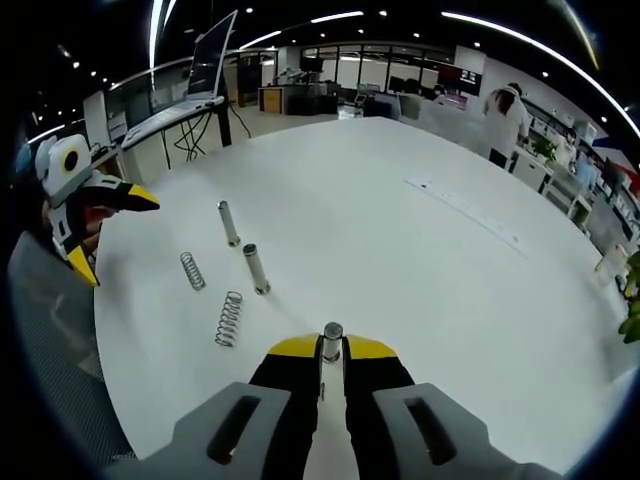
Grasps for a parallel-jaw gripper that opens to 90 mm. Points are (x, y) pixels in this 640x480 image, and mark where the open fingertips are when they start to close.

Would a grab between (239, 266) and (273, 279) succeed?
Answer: Yes

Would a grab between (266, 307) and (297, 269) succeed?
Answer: No

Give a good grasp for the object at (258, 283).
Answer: [[237, 285], [275, 260]]

